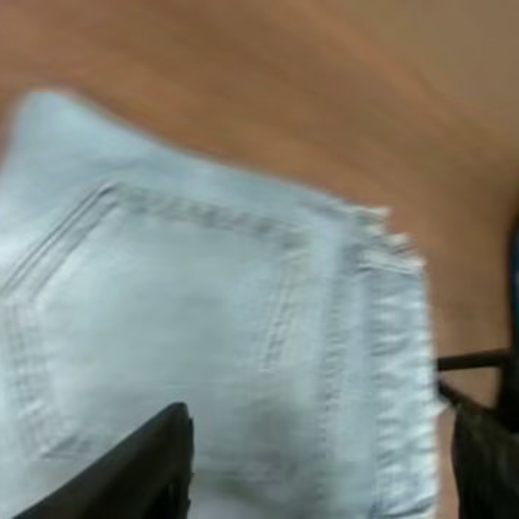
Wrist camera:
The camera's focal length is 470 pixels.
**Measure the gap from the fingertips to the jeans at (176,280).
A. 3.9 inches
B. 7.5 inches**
B

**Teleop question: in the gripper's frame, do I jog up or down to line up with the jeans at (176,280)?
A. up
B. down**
B

